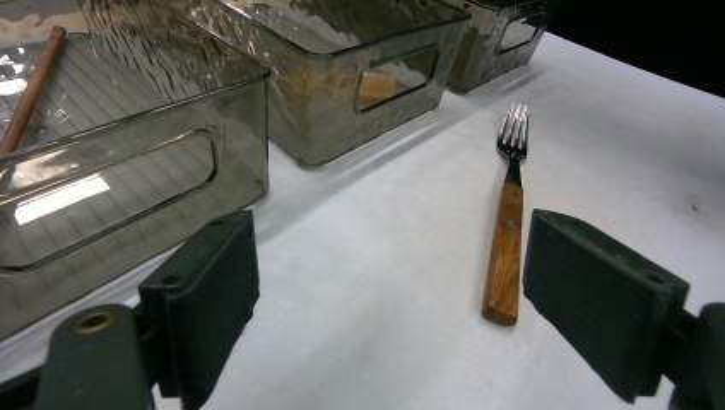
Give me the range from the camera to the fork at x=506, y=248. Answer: 202 millimetres
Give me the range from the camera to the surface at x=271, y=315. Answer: 167 millimetres
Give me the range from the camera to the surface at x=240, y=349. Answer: 154 millimetres
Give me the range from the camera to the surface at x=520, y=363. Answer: 168 millimetres
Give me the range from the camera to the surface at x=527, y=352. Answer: 172 millimetres
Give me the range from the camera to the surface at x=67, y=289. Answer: 149 millimetres
